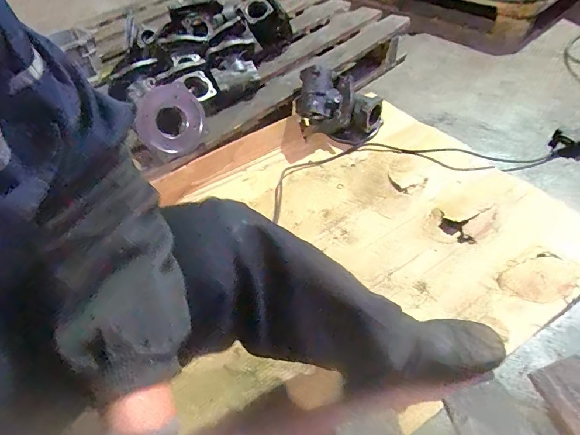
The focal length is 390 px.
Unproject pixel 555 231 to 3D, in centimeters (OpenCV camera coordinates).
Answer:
(51.2, 2.7, 75.2)

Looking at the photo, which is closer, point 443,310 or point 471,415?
point 471,415

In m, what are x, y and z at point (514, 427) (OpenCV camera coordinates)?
(0.291, 0.271, 0.504)

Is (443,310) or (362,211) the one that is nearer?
(443,310)

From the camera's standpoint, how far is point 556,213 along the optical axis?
0.773 metres

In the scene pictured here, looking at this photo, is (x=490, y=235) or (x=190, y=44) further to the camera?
(x=190, y=44)

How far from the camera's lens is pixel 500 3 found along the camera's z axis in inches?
41.32

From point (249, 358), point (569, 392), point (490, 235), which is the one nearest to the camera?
point (569, 392)

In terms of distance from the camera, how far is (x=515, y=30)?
1220mm

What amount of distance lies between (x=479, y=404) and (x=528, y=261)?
33.4 centimetres

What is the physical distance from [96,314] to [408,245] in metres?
0.688

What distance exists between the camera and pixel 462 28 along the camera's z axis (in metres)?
1.367

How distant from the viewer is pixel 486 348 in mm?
617

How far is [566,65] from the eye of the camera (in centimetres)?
100.5

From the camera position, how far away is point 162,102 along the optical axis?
924 millimetres

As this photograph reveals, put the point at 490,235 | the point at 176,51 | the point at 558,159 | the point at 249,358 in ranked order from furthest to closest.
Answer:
the point at 176,51
the point at 558,159
the point at 490,235
the point at 249,358

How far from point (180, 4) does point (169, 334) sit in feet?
3.841

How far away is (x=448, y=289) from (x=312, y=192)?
0.398 metres

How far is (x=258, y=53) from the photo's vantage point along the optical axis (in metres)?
1.128

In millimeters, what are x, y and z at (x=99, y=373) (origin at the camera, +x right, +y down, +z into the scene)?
(-124, 102, 255)

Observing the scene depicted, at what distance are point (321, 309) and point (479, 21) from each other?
50.04 inches

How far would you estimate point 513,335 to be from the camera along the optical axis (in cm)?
68.1

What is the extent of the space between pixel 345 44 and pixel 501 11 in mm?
450
